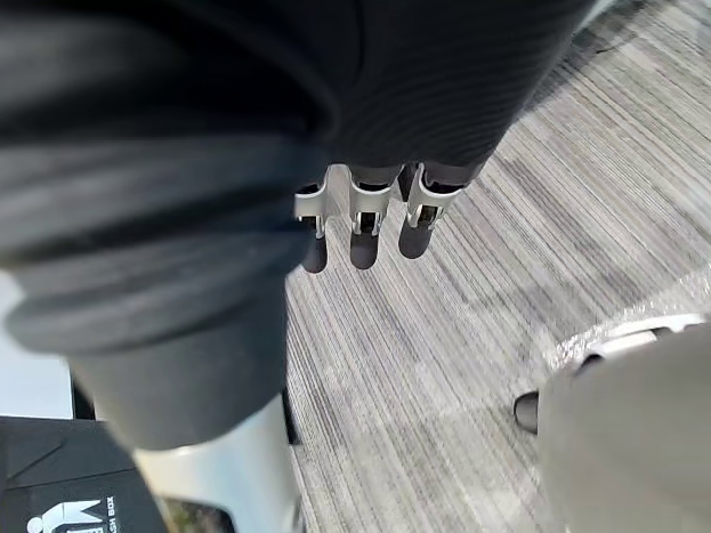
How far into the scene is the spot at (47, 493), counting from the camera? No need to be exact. 37 centimetres
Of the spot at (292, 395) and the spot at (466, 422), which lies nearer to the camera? the spot at (466, 422)
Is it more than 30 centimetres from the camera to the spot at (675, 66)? yes
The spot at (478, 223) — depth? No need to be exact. 60 centimetres
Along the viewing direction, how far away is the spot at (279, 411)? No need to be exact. 7 centimetres
